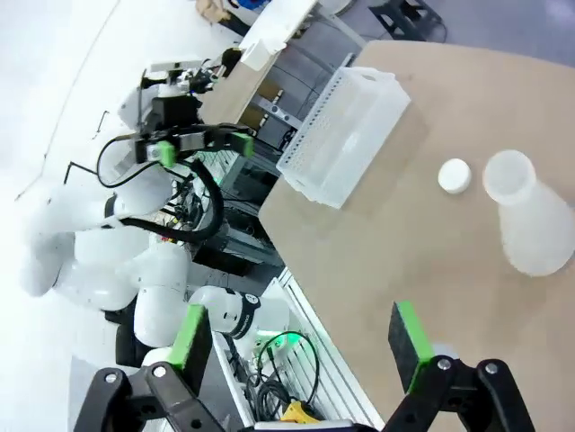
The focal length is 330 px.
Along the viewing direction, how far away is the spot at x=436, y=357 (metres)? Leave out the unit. 0.099
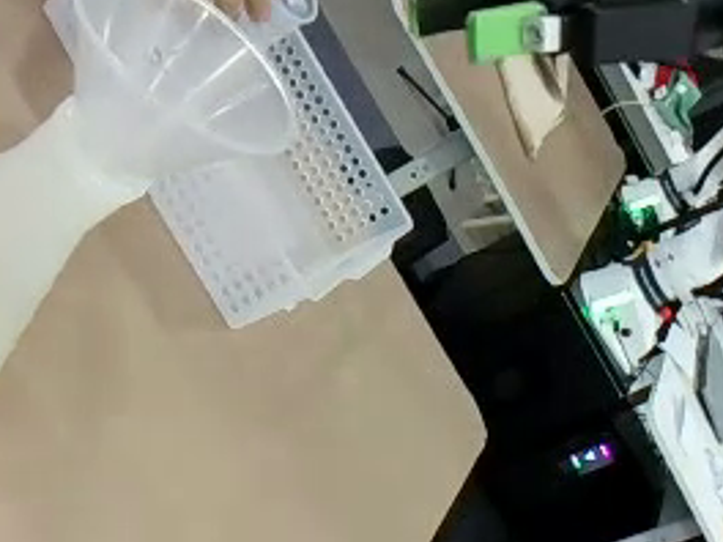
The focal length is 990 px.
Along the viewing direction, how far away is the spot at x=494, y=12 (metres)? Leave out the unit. 0.430
